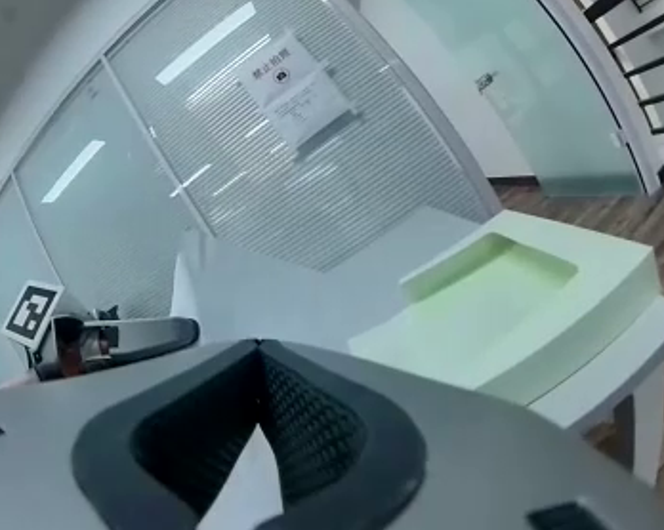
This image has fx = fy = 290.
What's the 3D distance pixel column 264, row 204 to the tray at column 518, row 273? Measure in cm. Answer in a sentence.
Pixel column 264, row 204 and the tray at column 518, row 273 are 102.4cm apart.
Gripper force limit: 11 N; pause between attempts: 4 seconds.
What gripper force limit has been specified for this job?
11 N
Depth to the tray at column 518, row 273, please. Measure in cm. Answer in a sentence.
Seen from the camera, the tray at column 518, row 273 lies at a depth of 44.6cm.
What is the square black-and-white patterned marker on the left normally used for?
It is normally used to help a camera system track position and orientation.
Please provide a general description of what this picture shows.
The picture shows a gripper's view of a white table holding a pale green tray-like object, with glass partitions and a posted notice behind it.
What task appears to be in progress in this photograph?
Handling a white, paper-like item
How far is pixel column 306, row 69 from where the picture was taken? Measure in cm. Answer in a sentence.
Measured from the camera, pixel column 306, row 69 is 106.3cm away.
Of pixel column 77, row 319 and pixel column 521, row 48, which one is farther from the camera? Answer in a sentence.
Between pixel column 521, row 48 and pixel column 77, row 319, the more distant from the lens is pixel column 521, row 48.
